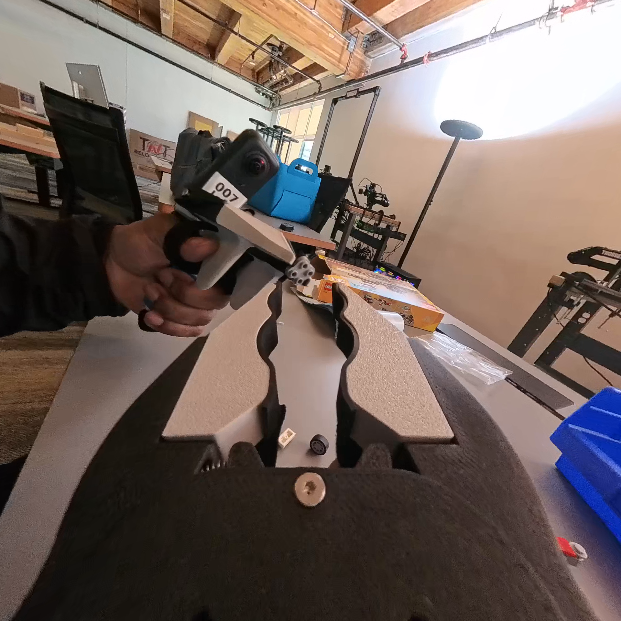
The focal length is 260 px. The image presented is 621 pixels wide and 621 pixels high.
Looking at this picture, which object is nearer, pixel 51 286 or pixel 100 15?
pixel 51 286

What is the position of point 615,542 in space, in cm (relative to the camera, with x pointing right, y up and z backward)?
(26.1, -19.8, -22.2)

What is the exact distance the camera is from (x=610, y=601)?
0.582ft

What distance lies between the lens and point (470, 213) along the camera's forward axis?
8.904 feet

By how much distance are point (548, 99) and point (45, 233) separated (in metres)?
3.441

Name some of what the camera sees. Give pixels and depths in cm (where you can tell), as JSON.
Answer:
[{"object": "yellow box", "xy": [396, 302], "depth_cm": 51.2}, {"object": "white brick", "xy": [286, 438], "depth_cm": 20.7}, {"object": "clear plastic bag", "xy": [460, 359]}, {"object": "blue bin", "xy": [594, 447], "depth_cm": 24.4}, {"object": "black wheel", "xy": [318, 444], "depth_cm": 20.7}]

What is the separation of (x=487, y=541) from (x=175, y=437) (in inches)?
2.60

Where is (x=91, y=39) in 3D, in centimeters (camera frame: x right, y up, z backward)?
(-403.4, 498.8, -480.3)

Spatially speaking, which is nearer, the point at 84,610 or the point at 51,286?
the point at 84,610

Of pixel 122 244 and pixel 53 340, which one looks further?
pixel 53 340

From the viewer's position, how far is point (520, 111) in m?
2.367

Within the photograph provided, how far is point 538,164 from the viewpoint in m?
2.246

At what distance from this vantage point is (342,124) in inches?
177.57

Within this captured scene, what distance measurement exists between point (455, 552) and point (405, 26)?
5121 millimetres

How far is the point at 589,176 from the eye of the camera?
197.7cm

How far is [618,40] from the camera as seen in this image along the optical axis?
186.3cm

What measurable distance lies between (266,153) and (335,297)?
0.644ft

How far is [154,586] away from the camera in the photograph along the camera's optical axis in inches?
1.54
